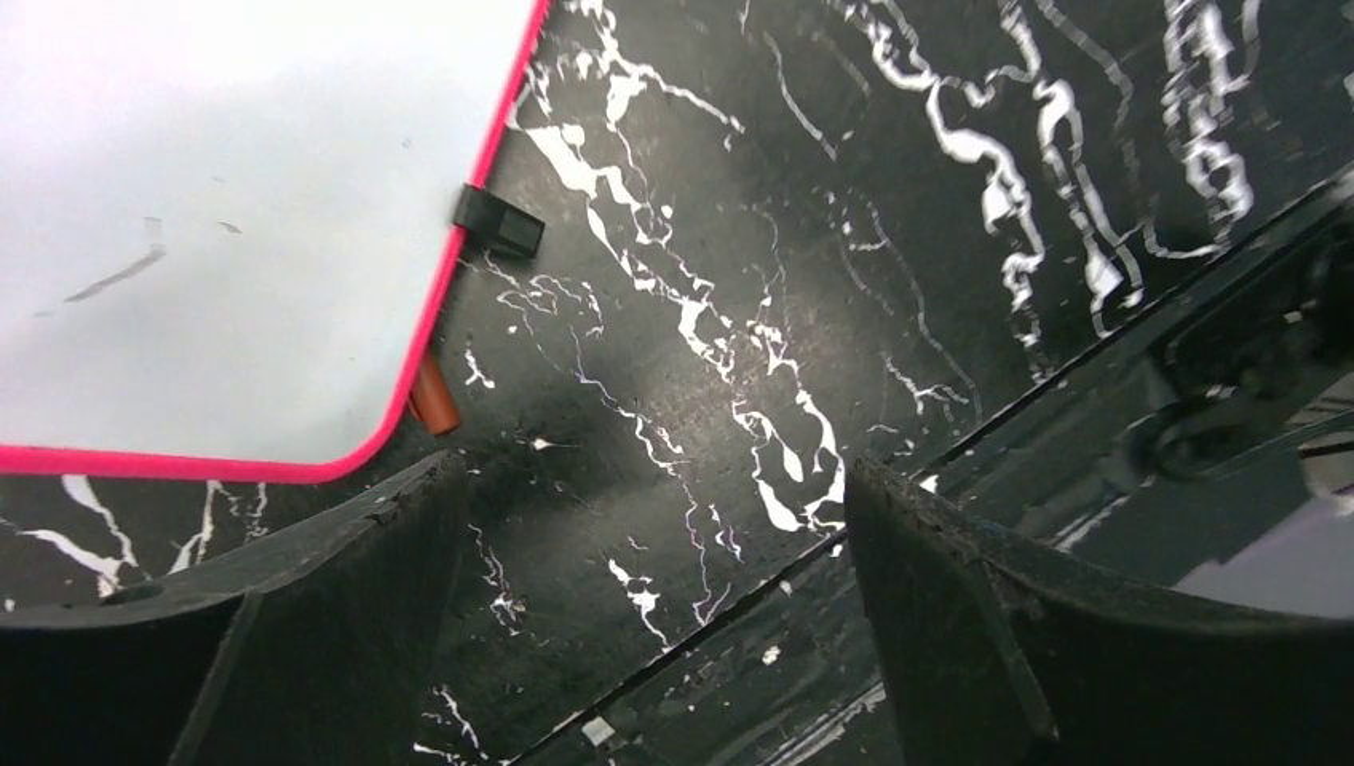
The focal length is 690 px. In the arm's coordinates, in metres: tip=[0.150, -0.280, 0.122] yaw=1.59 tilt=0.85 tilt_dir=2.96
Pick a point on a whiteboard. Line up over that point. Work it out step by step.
Whiteboard: at (246, 139)
Where the gripper would land: (592, 422)
Gap right in the image: about -0.089 m
Gap up in the image: about 0.075 m
Image right, in the arm's axes = (cos(yaw), sin(yaw)) = (cos(1.59), sin(1.59)) = (-0.019, 1.000)
Image up, in the arm's axes = (-sin(yaw), cos(yaw)) = (-1.000, -0.019)
Move = gap right * image right + gap up * image up = -0.089 * (-0.019, 1.000) + 0.075 * (-1.000, -0.019) = (-0.073, -0.090) m
Goal = tip + move = (0.150, -0.280) + (-0.073, -0.090) = (0.077, -0.370) m
Distance to move = sqrt((-0.073)^2 + (-0.090)^2) = 0.116 m
Lined up before moving (within 0.02 m)? 0.116 >= 0.02, so no
